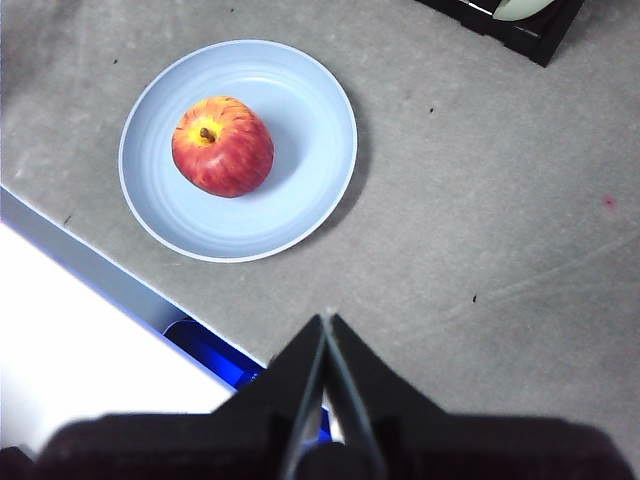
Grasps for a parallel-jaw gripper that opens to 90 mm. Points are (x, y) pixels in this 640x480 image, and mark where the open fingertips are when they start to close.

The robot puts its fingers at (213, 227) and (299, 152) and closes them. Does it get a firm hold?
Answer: No

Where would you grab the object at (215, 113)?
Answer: [[178, 186], [272, 118]]

